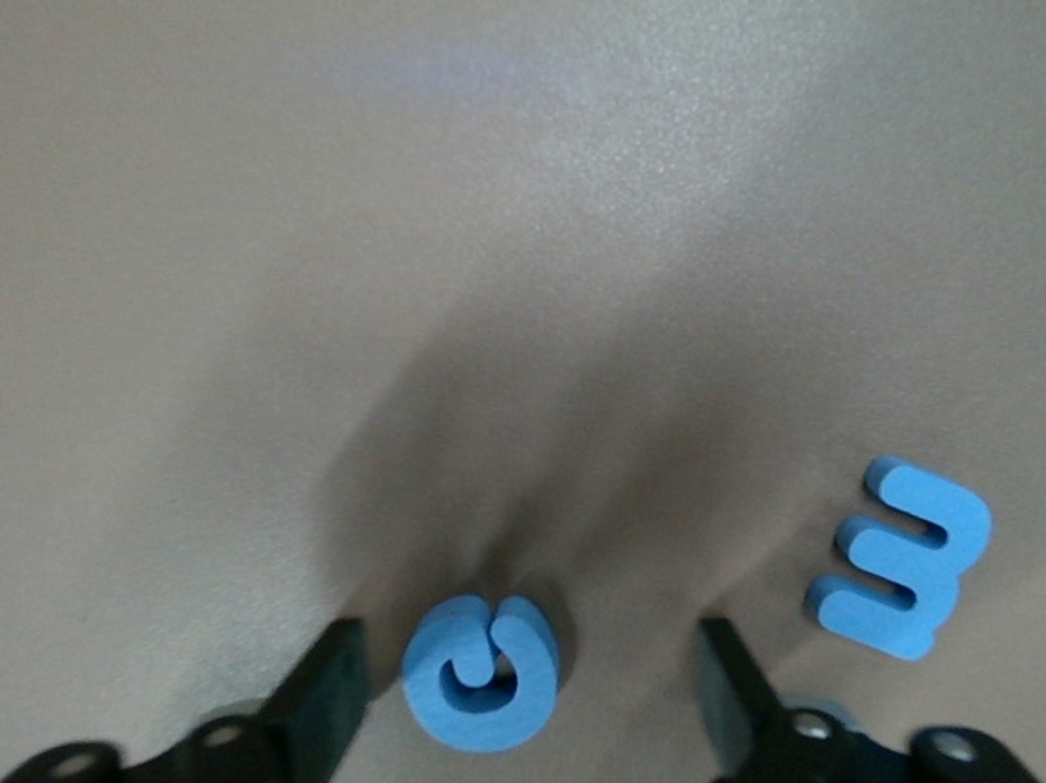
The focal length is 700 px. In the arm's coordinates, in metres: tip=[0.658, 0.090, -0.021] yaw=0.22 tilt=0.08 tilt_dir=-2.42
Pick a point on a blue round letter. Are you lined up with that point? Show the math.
Blue round letter: at (481, 674)
Spot straight below the gripper: (532, 637)
Gap right in the image ≈ -0.006 m
Gap up in the image ≈ 0.008 m (measured parallel to the ground, though from here the point appears below the landing spot)
Image right, in the arm's axes = (cos(yaw), sin(yaw)) = (cos(0.22), sin(0.22)) = (0.976, 0.218)
Image up, in the arm's axes = (-sin(yaw), cos(yaw)) = (-0.218, 0.976)
Move = gap right × image right + gap up × image up = -0.006 × (0.976, 0.218) + 0.008 × (-0.218, 0.976) = (-0.008, 0.006) m
Target = tip + move = (0.658, 0.090) + (-0.008, 0.006) = (0.650, 0.096) m
Distance to move = √((-0.008)² + 0.006²) = 0.010 m
Lined up (within 0.02 m)? 0.010 < 0.02, so yes
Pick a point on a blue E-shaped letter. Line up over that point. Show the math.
Blue E-shaped letter: at (902, 558)
Spot straight below the gripper: (532, 637)
Gap right in the image ≈ 0.075 m
Gap up in the image ≈ 0.029 m
Image right, in the arm's axes = (cos(yaw), sin(yaw)) = (cos(0.22), sin(0.22)) = (0.976, 0.218)
Image up, in the arm's axes = (-sin(yaw), cos(yaw)) = (-0.218, 0.976)
Move = gap right × image right + gap up × image up = 0.075 × (0.976, 0.218) + 0.029 × (-0.218, 0.976) = (0.067, 0.045) m
Target = tip + move = (0.658, 0.090) + (0.067, 0.045) = (0.725, 0.135) m
Distance to move = √(0.067² + 0.045²) = 0.081 m
Lined up already (within 0.02 m)? 0.081 ≥ 0.02, so no
